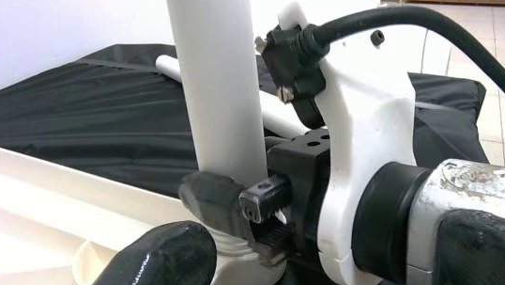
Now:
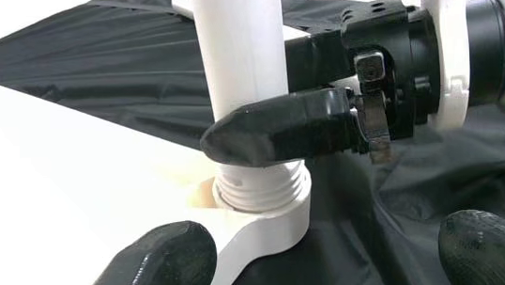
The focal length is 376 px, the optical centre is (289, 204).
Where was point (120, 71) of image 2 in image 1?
[101, 130]
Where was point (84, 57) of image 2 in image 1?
[68, 116]
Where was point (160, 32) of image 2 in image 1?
[143, 92]
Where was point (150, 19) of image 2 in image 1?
[135, 78]
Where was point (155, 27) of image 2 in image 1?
[139, 87]
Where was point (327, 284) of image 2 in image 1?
out of view
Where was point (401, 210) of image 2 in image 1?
hidden
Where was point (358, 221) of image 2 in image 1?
out of view
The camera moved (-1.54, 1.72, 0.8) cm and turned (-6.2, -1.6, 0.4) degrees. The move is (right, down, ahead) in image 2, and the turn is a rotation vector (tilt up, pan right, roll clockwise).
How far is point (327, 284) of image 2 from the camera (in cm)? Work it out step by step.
Same point in image 1: out of view, so can't triangulate
Depth ≈ 18.3 cm
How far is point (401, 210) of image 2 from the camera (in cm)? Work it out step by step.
Same point in image 1: hidden, so can't triangulate
Depth ≈ 21.3 cm
